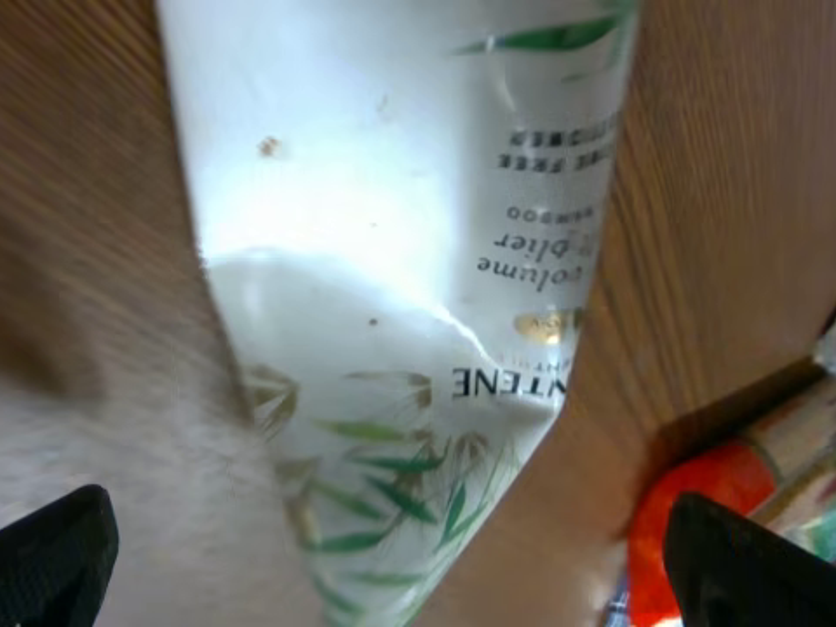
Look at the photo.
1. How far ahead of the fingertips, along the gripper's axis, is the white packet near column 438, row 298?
20 millimetres
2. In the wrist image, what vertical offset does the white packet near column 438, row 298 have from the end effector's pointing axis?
Up: 32 millimetres
